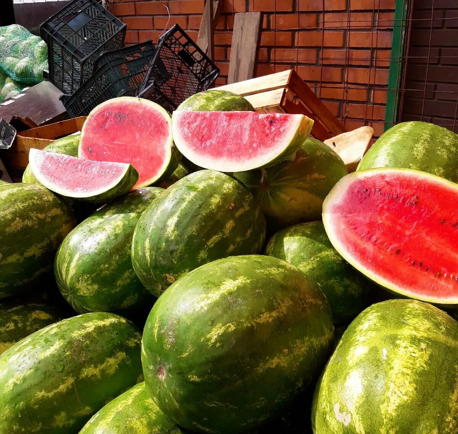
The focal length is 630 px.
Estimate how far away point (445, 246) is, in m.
1.12
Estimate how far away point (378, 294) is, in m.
1.20
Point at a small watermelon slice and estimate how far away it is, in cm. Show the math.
Position in the image: (239, 138)
Edge pixels: (174, 138), (306, 138)
Apparent size = 306 - 174 = 132 px
Real size: about 27.0 cm
Depth = focal length * real size / apparent size = 630 * 27.0 / 132 = 128.9 cm
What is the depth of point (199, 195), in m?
1.19
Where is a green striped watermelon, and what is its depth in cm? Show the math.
Position in the image: (195, 228)
Edge pixels: (133, 263), (252, 196)
Apparent size = sqrt((252 - 133)^2 + (263 - 196)^2) = 137 px
Real size: about 25.6 cm
Depth = focal length * real size / apparent size = 630 * 25.6 / 137 = 117.7 cm
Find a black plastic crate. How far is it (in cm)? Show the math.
Position in the image: (112, 78)
Edge pixels: (67, 112), (153, 45)
Apparent size = sqrt((153 - 67)^2 + (112 - 45)^2) = 109 px
Real size: about 39.8 cm
Depth = focal length * real size / apparent size = 630 * 39.8 / 109 = 230.0 cm
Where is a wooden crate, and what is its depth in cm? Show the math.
Position in the image: (288, 100)
Edge pixels: (221, 86), (344, 127)
Apparent size = sqrt((344 - 221)^2 + (127 - 86)^2) = 130 px
Real size: about 39.8 cm
Depth = focal length * real size / apparent size = 630 * 39.8 / 130 = 192.9 cm
